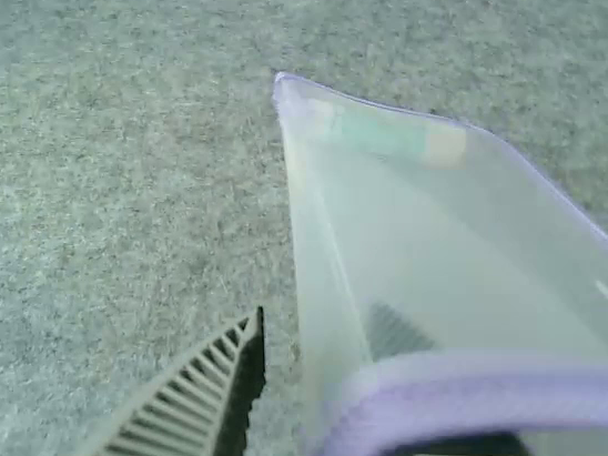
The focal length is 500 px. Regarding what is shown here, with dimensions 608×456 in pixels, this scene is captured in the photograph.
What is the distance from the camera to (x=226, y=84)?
301 mm

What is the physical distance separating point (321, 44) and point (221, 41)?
62 millimetres

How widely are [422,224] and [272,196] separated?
0.082 metres

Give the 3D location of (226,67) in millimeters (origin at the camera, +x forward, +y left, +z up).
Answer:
(306, 47, 97)

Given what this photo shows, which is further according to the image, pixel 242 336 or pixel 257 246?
pixel 257 246

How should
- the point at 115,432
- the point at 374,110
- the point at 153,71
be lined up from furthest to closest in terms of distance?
the point at 153,71
the point at 374,110
the point at 115,432

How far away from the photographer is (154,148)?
0.287m

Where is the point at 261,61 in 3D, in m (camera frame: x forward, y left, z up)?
(0.307, 0.026, 0.101)

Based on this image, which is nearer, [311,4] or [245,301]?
[245,301]

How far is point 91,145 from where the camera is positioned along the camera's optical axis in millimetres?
289

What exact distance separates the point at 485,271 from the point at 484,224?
24 mm

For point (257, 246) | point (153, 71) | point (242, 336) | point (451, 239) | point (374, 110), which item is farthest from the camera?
point (153, 71)

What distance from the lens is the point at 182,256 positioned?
0.261m

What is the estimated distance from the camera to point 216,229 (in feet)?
0.874

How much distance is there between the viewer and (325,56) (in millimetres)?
306

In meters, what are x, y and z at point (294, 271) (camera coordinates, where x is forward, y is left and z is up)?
(0.250, 0.005, -0.022)

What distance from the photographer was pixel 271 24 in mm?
317

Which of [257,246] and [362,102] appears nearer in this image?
[257,246]

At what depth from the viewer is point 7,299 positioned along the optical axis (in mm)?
257

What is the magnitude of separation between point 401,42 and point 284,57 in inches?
2.80

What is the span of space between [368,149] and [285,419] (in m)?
0.140

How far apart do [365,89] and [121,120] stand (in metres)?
0.144

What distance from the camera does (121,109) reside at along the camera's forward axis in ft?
0.978
